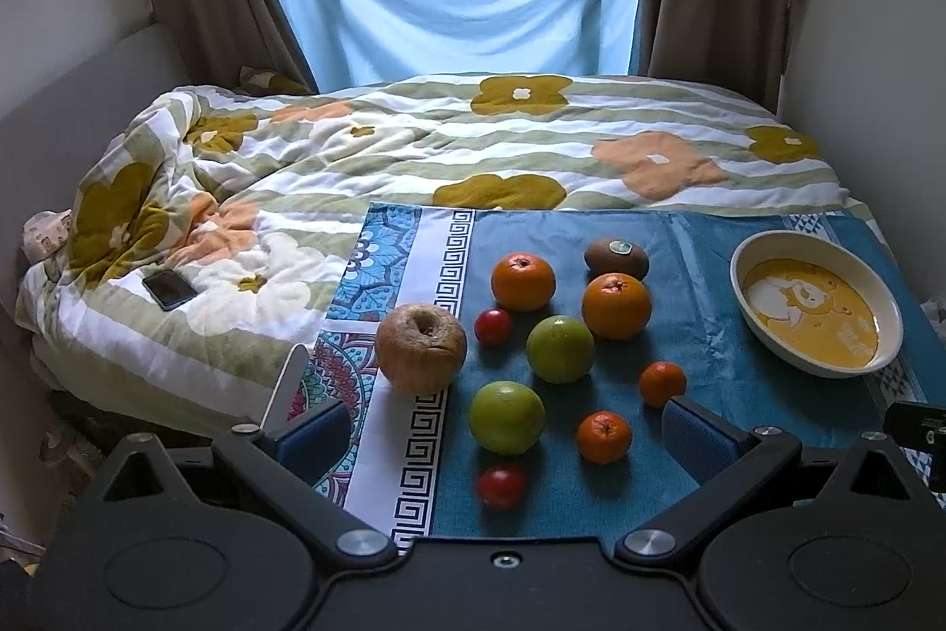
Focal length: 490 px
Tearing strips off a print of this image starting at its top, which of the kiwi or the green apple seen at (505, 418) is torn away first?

the kiwi

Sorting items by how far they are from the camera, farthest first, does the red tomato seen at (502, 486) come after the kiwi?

yes

